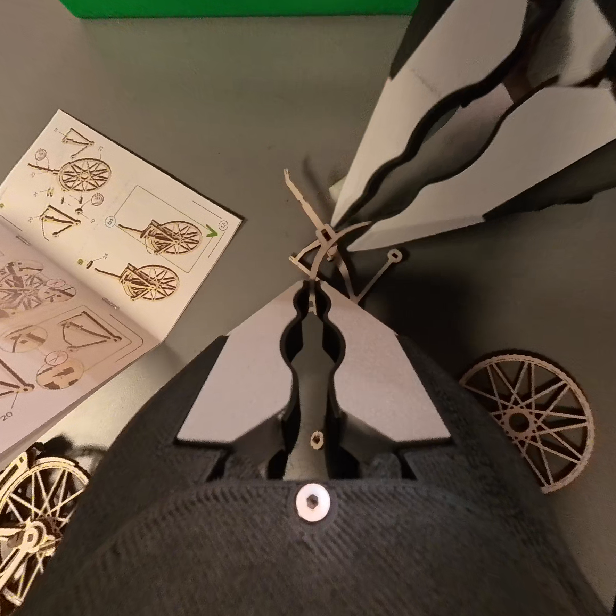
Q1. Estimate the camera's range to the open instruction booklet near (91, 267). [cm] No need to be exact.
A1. about 18 cm

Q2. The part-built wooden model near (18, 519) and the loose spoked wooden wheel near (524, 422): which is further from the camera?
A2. the part-built wooden model

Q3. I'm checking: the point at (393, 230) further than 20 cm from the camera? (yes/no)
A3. no

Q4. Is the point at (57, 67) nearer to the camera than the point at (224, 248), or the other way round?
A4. the point at (224, 248)

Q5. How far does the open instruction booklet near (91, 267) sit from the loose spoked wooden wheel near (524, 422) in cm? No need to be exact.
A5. about 27 cm

